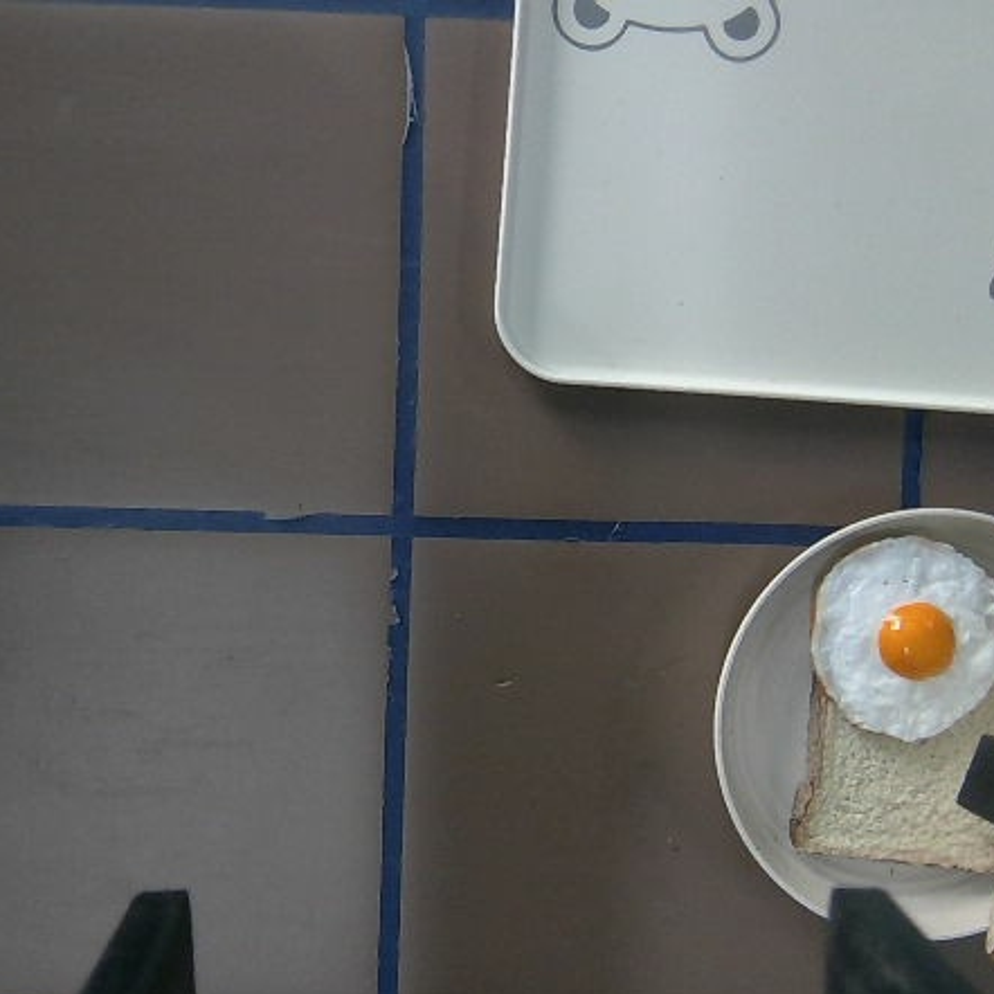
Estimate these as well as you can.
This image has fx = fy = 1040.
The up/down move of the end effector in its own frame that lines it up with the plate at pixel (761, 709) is 56 mm down.
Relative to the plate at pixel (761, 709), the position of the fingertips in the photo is lower.
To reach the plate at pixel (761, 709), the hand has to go right.
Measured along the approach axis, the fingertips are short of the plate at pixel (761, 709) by 322 mm.
